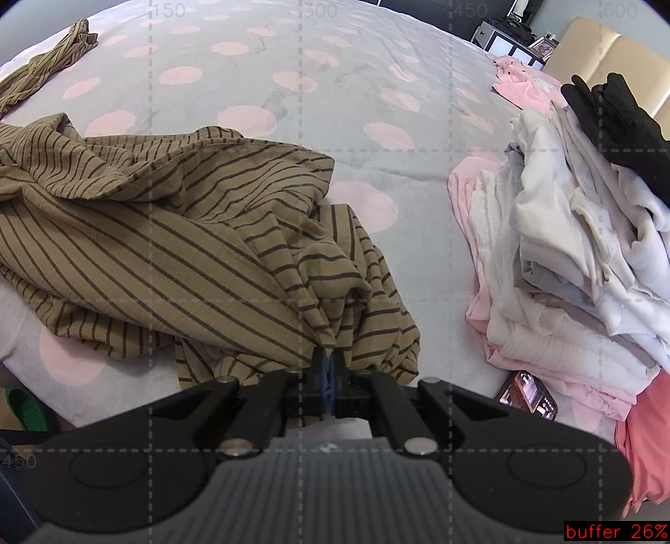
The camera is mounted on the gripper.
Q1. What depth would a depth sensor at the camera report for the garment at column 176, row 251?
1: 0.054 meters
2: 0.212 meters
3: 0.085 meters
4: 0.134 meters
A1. 4

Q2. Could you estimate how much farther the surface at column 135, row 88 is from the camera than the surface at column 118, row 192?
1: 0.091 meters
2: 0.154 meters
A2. 2

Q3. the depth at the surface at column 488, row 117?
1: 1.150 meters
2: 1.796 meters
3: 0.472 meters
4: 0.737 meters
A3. 3

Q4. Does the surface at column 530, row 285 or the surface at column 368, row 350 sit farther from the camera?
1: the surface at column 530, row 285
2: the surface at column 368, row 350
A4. 1

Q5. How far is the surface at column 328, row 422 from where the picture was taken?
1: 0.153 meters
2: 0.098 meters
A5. 1

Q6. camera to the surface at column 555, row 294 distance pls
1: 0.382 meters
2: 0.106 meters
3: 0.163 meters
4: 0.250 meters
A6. 3

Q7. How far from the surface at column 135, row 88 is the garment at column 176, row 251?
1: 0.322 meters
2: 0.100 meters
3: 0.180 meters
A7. 1

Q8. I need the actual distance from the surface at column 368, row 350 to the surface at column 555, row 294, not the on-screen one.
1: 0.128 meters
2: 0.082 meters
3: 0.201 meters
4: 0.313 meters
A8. 1

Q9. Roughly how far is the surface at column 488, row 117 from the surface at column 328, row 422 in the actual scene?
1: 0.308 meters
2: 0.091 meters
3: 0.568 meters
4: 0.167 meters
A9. 3

